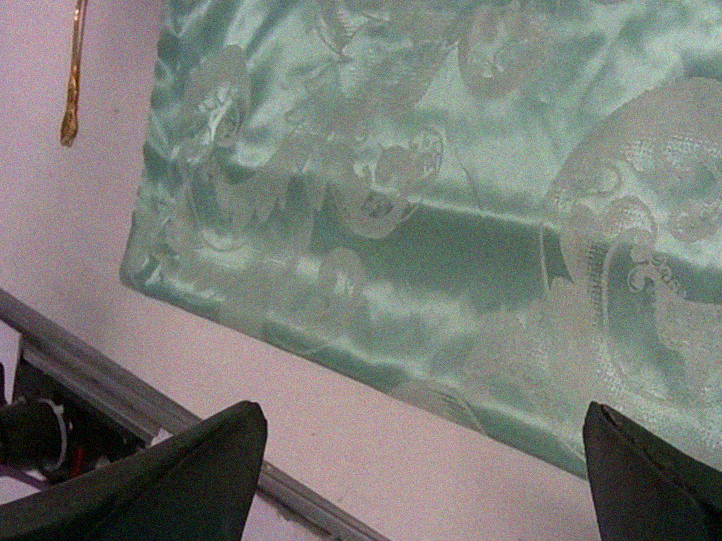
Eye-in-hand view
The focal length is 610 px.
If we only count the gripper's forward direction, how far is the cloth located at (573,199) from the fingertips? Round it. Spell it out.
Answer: Seventeen centimetres
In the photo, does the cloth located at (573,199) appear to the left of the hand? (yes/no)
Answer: No
